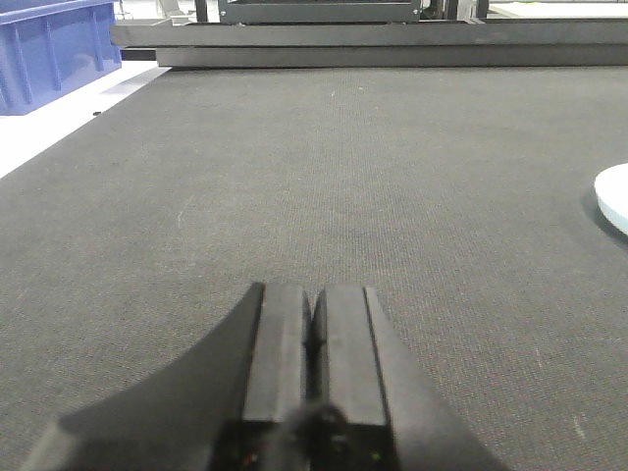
Q: What is the distance between the blue bin @ (49, 49) and pixel (383, 51), measured point to point? Tell me briefly.
A: The distance separating the blue bin @ (49, 49) and pixel (383, 51) is roughly 0.617m.
Q: What distance separates pixel (439, 212) from the camera? Tell me briefly.
A: The estimated depth of pixel (439, 212) from the camera is 0.430m.
Q: Distance from camera: which is greater, pixel (358, 419) or pixel (44, 206)? Tell me briefly.
A: Out of pixel (358, 419) and pixel (44, 206), the one further from the camera is pixel (44, 206).
